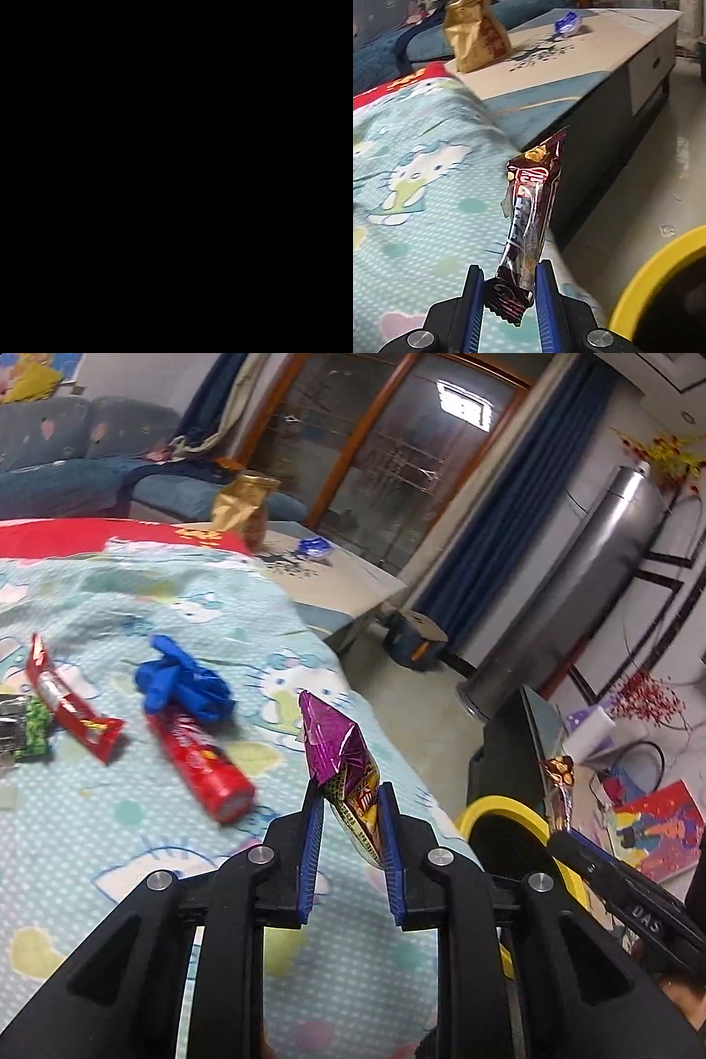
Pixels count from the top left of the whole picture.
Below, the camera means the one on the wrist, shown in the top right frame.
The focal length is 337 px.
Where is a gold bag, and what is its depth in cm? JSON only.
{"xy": [474, 31], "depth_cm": 95.3}
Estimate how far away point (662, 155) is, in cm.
112.0
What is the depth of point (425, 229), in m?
0.274
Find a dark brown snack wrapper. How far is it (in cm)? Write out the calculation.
Position in the image: (529, 216)
Endpoints: (506, 322), (538, 144)
Size in the image = sqrt((538 - 506)**2 + (322 - 144)**2) = 181 px
True size ~ 7.2 cm
Distance = focal length * true size / size in the image = 337 * 7.2 / 181 = 13.4 cm
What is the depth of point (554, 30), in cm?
119.3
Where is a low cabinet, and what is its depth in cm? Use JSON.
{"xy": [613, 68], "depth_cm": 79.6}
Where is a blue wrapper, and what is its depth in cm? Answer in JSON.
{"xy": [567, 22], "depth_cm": 108.0}
